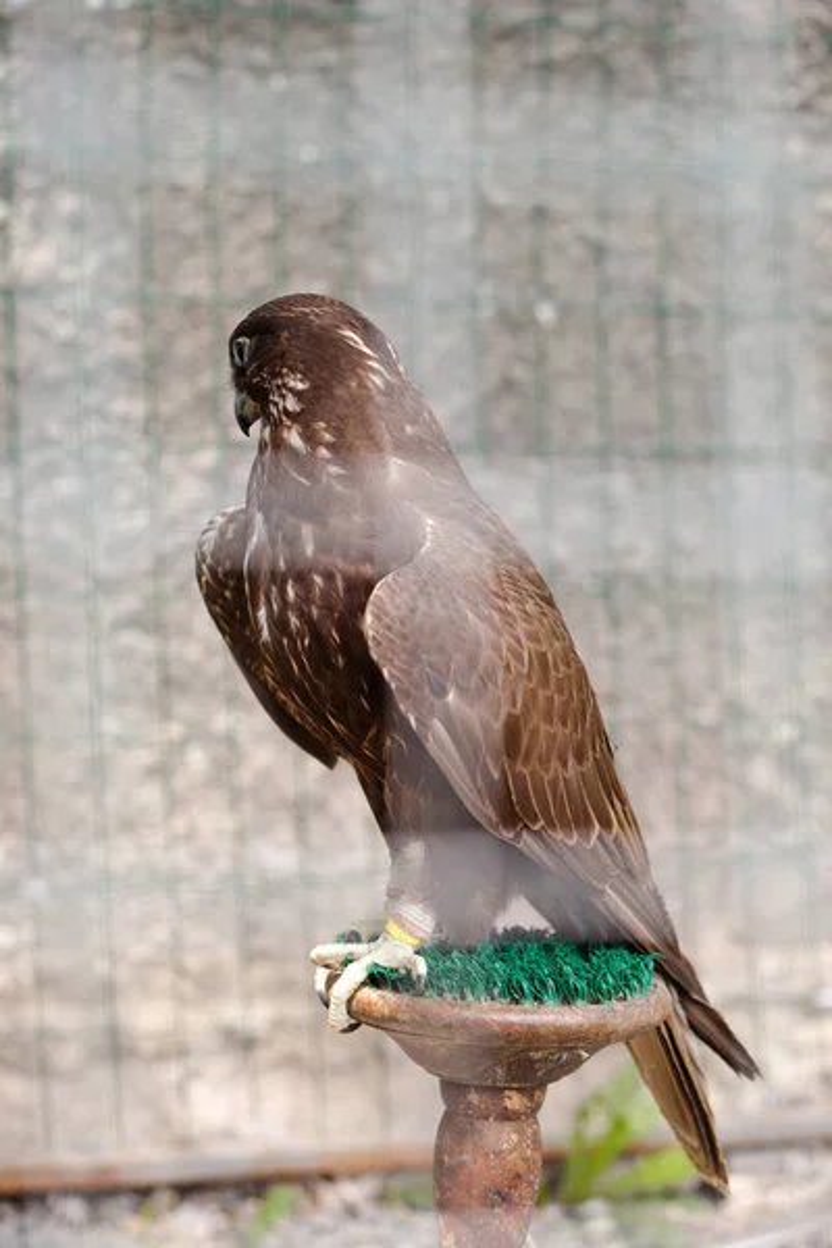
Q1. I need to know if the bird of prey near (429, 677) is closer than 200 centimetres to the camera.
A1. Yes

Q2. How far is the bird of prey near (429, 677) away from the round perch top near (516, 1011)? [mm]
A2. 169 millimetres

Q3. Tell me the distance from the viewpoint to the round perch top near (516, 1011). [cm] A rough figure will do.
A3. 113 centimetres

